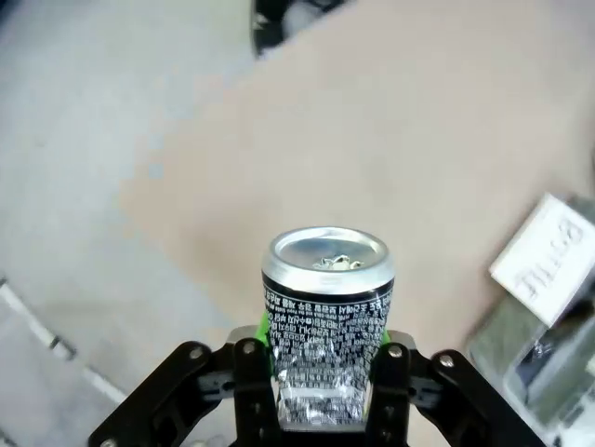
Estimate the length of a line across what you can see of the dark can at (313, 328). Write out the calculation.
True size ≈ 4.0 cm
Opposite edges: (268, 328), (385, 328)
Apparent size = 385 - 268 = 117 px
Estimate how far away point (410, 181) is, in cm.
29.7
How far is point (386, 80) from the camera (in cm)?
27.1
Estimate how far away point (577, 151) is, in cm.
33.7
